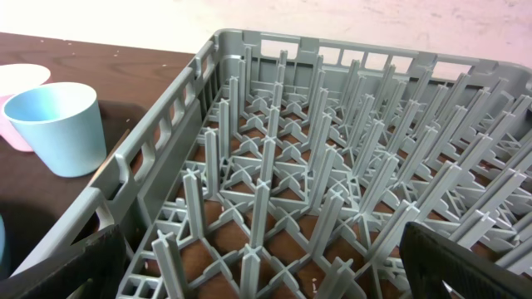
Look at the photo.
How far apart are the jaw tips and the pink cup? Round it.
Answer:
37 cm
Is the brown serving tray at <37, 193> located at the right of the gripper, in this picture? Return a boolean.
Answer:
False
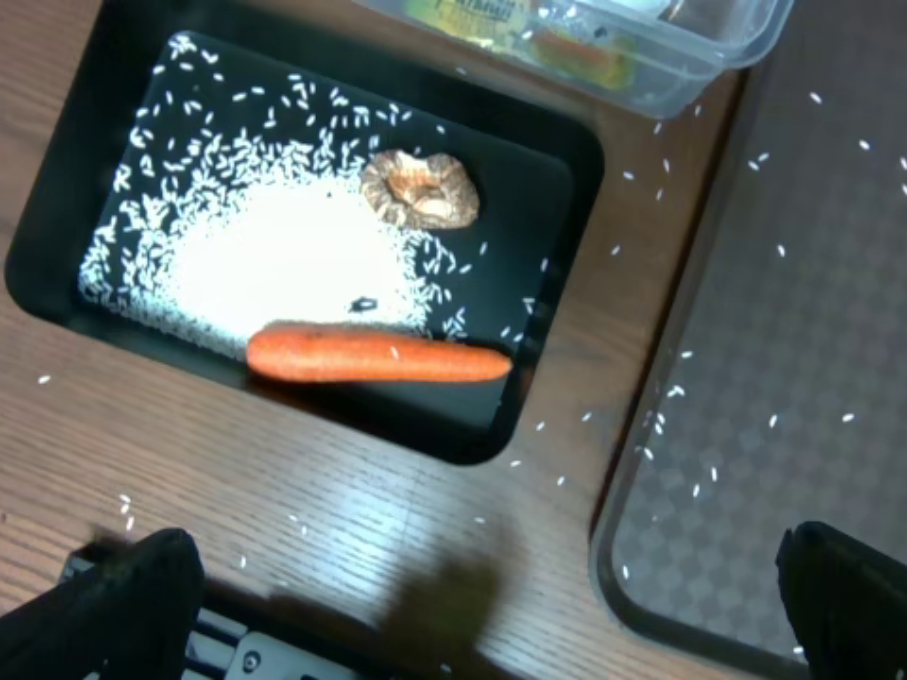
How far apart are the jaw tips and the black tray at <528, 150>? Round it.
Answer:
29 cm
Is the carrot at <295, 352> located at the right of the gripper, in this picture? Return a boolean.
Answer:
False
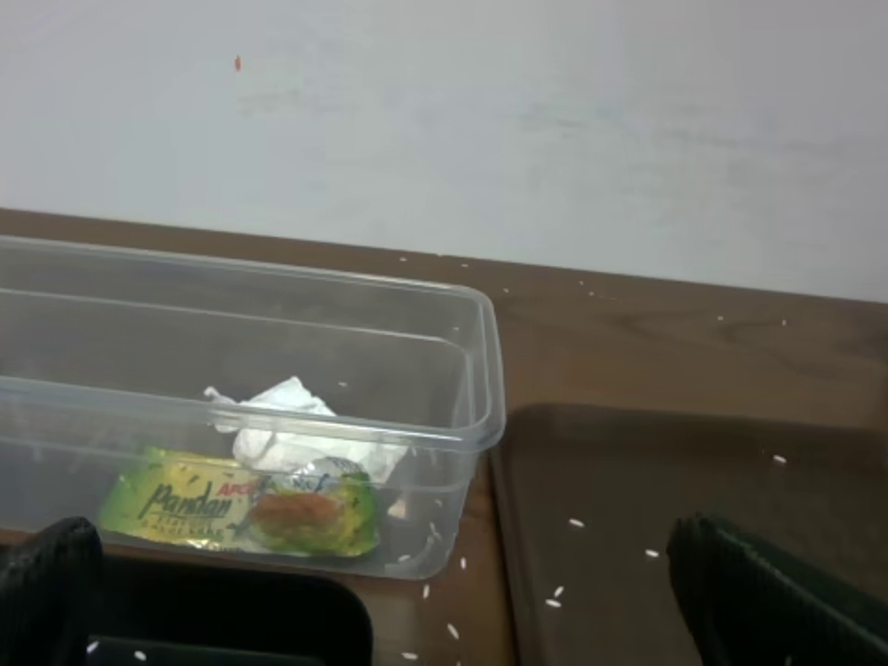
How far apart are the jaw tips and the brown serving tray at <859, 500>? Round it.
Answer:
38 cm
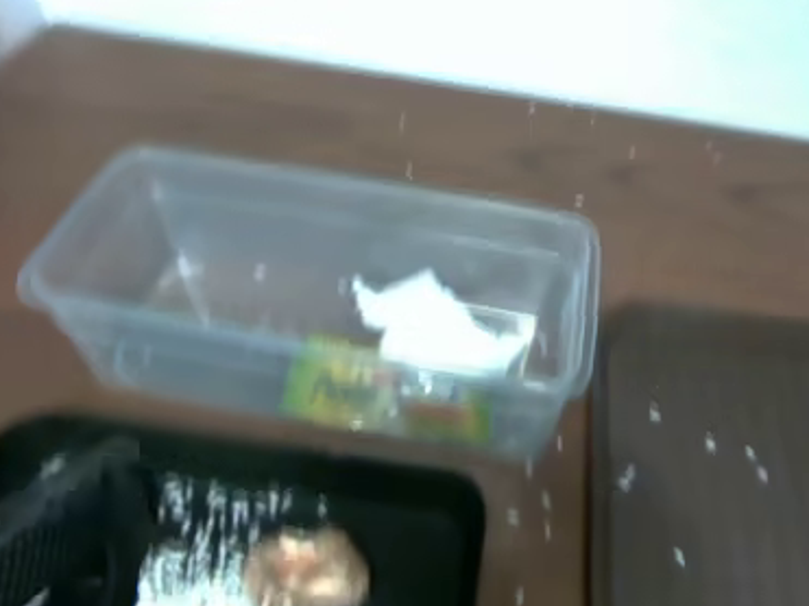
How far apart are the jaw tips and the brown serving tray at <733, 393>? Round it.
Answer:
43 cm
